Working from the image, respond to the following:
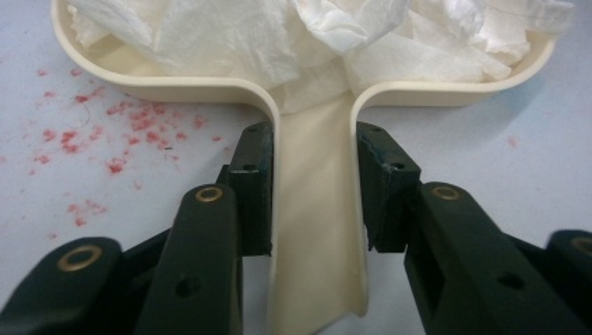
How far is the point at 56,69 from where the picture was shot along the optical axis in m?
0.115

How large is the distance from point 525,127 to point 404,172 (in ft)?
0.271

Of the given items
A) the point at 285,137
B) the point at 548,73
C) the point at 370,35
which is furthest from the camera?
the point at 548,73

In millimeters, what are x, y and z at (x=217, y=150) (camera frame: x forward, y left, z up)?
(112, 29, 7)

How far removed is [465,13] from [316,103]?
51 mm

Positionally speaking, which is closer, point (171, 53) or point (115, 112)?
point (171, 53)

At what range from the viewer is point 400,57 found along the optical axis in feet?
0.295

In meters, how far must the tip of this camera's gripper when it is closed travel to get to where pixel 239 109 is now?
0.032

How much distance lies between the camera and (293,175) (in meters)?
0.101

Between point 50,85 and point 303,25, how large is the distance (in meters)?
0.100

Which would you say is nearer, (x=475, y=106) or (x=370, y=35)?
(x=370, y=35)

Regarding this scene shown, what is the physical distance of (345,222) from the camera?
0.313ft

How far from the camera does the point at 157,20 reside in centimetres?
8.6

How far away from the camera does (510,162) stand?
11.6 centimetres

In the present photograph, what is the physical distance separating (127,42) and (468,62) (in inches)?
4.01

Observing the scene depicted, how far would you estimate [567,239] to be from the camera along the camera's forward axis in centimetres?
6.0

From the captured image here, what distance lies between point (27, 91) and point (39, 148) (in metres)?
0.024

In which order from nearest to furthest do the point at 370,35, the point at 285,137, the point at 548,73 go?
the point at 370,35, the point at 285,137, the point at 548,73

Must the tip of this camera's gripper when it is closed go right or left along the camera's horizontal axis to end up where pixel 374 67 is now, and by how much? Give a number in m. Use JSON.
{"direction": "right", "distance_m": 0.019}

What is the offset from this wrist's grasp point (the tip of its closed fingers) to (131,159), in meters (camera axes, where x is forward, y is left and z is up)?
(0.002, 0.064, -0.002)

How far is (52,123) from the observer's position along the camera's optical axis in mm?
111

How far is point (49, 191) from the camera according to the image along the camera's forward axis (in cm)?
10.6

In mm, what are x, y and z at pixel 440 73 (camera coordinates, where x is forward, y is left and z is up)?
(92, -44, 29)

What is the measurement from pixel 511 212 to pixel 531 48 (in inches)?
2.27

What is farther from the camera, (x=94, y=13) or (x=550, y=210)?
(x=550, y=210)

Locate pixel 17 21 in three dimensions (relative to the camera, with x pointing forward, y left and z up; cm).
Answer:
(11.9, 10.9, 5.7)

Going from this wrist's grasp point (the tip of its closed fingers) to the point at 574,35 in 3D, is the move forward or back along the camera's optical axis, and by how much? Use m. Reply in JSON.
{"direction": "forward", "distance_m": 0.022}
